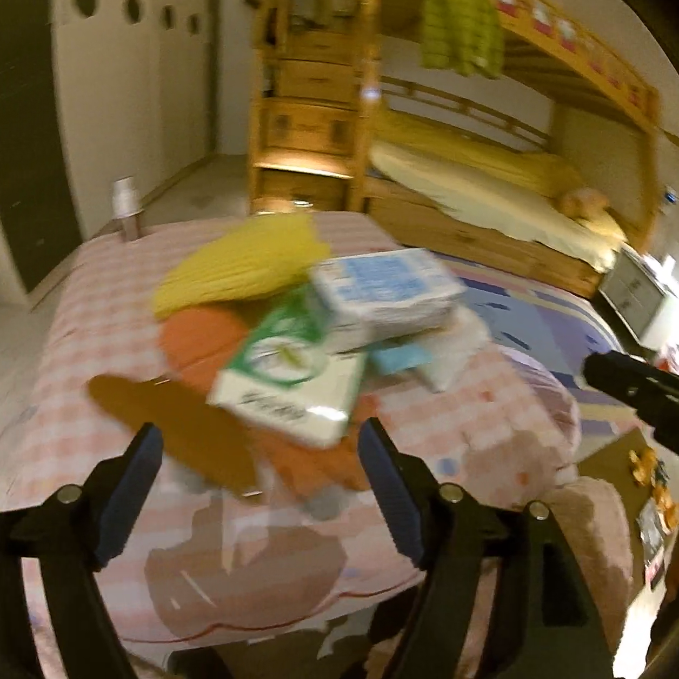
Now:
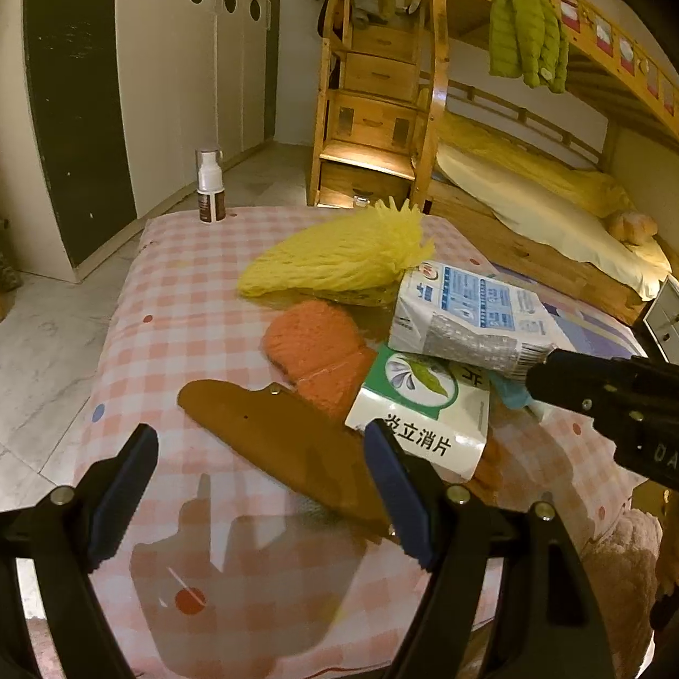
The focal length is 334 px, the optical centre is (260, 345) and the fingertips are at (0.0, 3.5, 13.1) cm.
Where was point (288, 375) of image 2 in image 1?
[176, 367]
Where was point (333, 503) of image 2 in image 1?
[207, 468]
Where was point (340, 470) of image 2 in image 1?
[215, 440]
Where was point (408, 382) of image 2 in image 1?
[270, 362]
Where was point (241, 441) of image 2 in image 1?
[135, 422]
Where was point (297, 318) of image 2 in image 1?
[182, 319]
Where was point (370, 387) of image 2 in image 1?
[229, 369]
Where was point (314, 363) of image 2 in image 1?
[196, 354]
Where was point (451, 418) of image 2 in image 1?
[311, 390]
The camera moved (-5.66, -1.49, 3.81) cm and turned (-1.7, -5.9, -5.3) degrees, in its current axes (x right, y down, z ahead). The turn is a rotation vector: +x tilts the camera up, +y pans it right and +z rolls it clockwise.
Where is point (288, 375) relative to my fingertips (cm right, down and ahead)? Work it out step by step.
Match in image 1: (176, 367)
Lens distortion: small
With the camera's turn undone = (176, 367) rotated by (1.7, 5.9, 5.3) degrees = (211, 351)
Disparity in x = 211 − 288 = -77 px
Pixels from centre = 211 − 260 = -49 px
Depth = (focal length × move right − pixels from centre × move ahead) / disparity = (334 × (-5.66) − (-49) × 3.81) / (-77) = (-1890.44 − (-186.69)) / (-77) = -1703.75 / (-77) = 22.1 cm
Right of the camera = (x − centre x) × depth / focal length = (288 − 260) × 22.1 / 334 = 1.9 cm
Down from the camera = (y − centre y) × depth / focal length = (375 − 345) × 22.1 / 334 = 2.0 cm
Offset = (right, down, depth) − fingertips = (1.9, 2.0, 22.1) − (0.0, 3.5, 13.1) = (1.9, -1.5, 9.0) cm
Would the fingertips close on that exact spot? no
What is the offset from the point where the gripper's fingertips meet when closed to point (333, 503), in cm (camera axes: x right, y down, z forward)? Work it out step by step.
Match in image 1: (207, 468)
Lens distortion: too large to triangulate
Estimated depth ≈ 14.4 cm
Right of the camera ≈ 3.5 cm
Down from the camera ≈ 7.5 cm
Offset = (right, down, depth) − fingertips = (3.5, 7.5, 14.4) − (0.0, 3.5, 13.1) = (3.5, 4.0, 1.3) cm
Would the fingertips close on that exact spot? no
